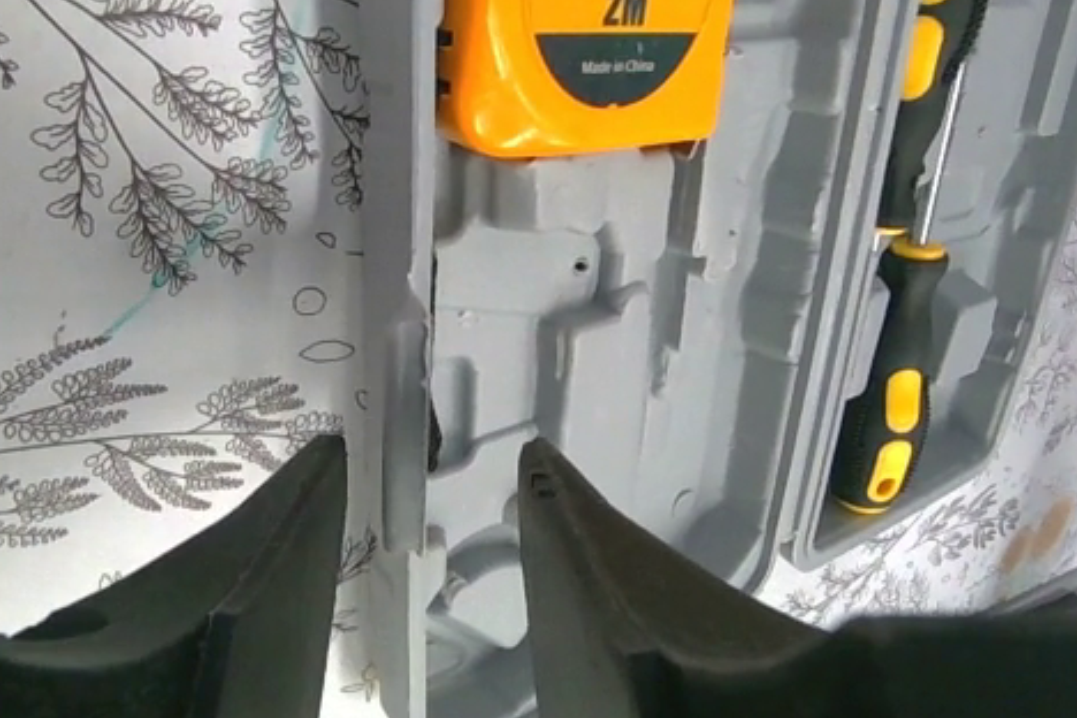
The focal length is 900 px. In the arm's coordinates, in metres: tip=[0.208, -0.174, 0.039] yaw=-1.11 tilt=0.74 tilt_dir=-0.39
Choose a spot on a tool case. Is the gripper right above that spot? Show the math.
Tool case: at (666, 309)
Spot straight below the gripper: (399, 434)
Offset right in the picture ≈ 0.077 m
Offset up in the picture ≈ 0.003 m
Picture right, in the arm's axes = (cos(yaw), sin(yaw)) = (cos(-1.11), sin(-1.11)) = (0.445, -0.896)
Picture up, in the arm's axes = (-sin(yaw), cos(yaw)) = (0.896, 0.445)
Move = offset right × picture right + offset up × picture up = 0.077 × (0.445, -0.896) + 0.003 × (0.896, 0.445) = (0.037, -0.068) m
New position = tip + move = (0.208, -0.174) + (0.037, -0.068) = (0.245, -0.242) m
Distance to move = √(0.037² + (-0.068)²) = 0.077 m
Lined up (within 0.02 m)? 0.077 ≥ 0.02, so no
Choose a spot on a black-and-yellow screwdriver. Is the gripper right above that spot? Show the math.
Black-and-yellow screwdriver: at (887, 422)
Spot straight below the gripper: (399, 434)
Offset right in the picture ≈ 0.160 m
Offset up in the picture ≈ -0.046 m
Picture right, in the arm's axes = (cos(yaw), sin(yaw)) = (cos(-1.11), sin(-1.11)) = (0.445, -0.896)
Picture up, in the arm's axes = (-sin(yaw), cos(yaw)) = (0.896, 0.445)
Move = offset right × picture right + offset up × picture up = 0.160 × (0.445, -0.896) + (-0.046) × (0.896, 0.445) = (0.030, -0.164) m
New position = tip + move = (0.208, -0.174) + (0.030, -0.164) = (0.238, -0.338) m
Distance to move = √(0.030² + (-0.164)²) = 0.167 m
Lined up (within 0.02 m)? 0.167 ≥ 0.02, so no
